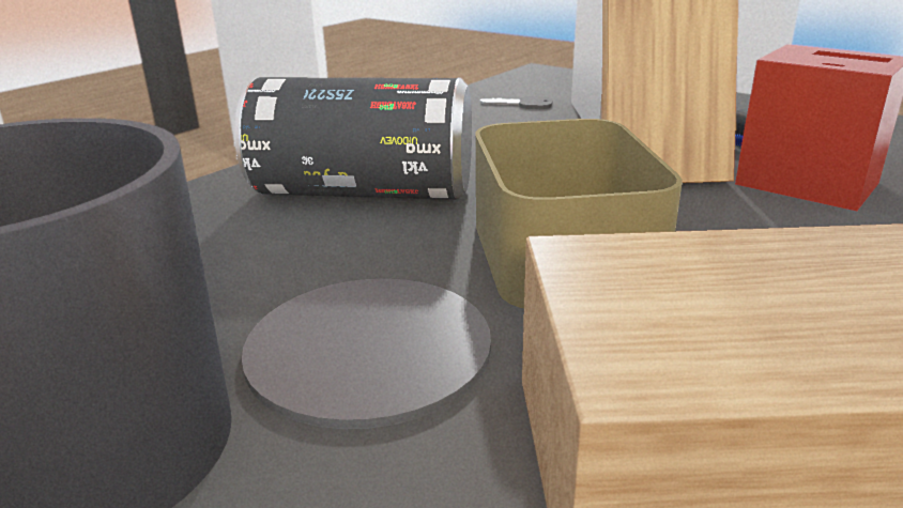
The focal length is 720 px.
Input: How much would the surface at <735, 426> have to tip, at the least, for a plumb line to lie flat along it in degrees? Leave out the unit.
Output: 0
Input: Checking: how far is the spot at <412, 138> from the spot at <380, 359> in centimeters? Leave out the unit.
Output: 14.4
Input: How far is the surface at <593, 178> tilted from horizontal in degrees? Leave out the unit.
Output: 90
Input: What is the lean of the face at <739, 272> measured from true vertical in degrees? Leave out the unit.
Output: 90
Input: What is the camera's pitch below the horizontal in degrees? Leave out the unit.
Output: 27
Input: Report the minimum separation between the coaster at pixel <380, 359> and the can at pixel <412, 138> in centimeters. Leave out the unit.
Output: 7.9
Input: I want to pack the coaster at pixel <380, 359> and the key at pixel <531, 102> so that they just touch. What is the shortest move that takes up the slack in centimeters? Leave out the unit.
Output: 29.2
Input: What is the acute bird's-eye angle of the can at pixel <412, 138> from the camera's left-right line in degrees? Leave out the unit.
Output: 7
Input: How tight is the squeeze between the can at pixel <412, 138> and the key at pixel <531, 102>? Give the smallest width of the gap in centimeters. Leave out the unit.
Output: 15.3
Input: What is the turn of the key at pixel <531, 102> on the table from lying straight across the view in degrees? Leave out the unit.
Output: 10
